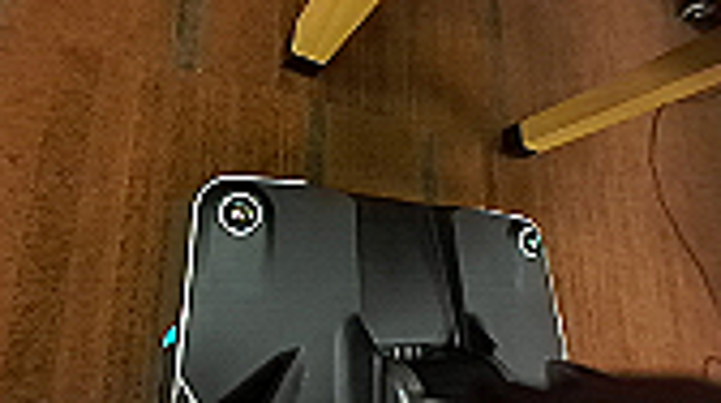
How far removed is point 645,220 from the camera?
1.50m

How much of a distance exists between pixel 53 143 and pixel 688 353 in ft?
6.74

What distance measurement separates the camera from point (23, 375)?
597mm

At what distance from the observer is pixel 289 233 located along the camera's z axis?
527 mm

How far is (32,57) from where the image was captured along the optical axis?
0.69 m

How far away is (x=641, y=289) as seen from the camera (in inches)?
55.41

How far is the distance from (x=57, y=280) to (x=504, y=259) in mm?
754

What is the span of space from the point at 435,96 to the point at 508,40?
0.42 meters

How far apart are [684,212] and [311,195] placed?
5.958 ft

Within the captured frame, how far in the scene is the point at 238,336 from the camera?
0.47 metres

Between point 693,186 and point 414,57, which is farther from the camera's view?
point 693,186

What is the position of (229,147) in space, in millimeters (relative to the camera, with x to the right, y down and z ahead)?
(-271, -112, 809)

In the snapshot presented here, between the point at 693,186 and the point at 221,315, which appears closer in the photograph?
the point at 221,315

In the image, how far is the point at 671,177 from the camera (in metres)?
1.65

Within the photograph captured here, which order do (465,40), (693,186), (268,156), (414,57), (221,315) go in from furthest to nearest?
(693,186), (465,40), (414,57), (268,156), (221,315)

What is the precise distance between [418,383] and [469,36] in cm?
110.9

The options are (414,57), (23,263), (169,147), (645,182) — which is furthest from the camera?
(645,182)

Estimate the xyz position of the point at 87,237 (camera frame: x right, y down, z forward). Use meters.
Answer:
(-0.466, 0.062, 0.667)

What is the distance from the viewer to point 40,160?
2.165ft

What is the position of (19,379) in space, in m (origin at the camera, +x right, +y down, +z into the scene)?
(-0.520, 0.272, 0.594)

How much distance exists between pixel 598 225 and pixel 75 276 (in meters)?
1.49

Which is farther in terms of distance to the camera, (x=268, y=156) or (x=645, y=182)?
(x=645, y=182)

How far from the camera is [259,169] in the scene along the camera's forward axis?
0.83 metres
